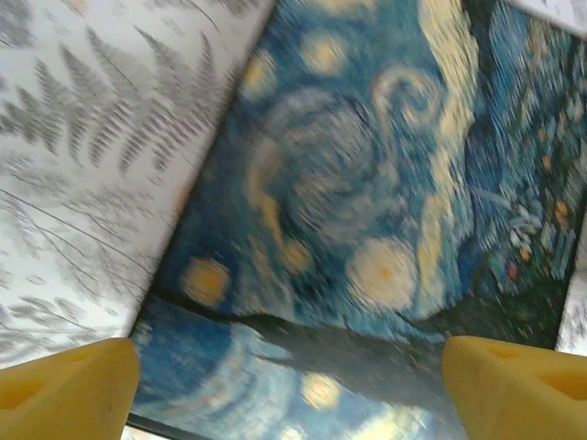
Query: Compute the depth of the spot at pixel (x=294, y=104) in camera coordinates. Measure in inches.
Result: about 6.2 inches
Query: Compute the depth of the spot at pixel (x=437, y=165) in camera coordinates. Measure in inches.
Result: about 6.4 inches
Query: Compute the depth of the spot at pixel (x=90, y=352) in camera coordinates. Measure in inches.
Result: about 3.2 inches
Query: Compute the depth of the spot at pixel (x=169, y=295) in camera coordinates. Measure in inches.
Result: about 5.5 inches
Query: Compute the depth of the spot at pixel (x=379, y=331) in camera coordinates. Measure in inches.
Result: about 5.9 inches
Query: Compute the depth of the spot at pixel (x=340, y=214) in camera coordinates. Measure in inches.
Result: about 6.0 inches
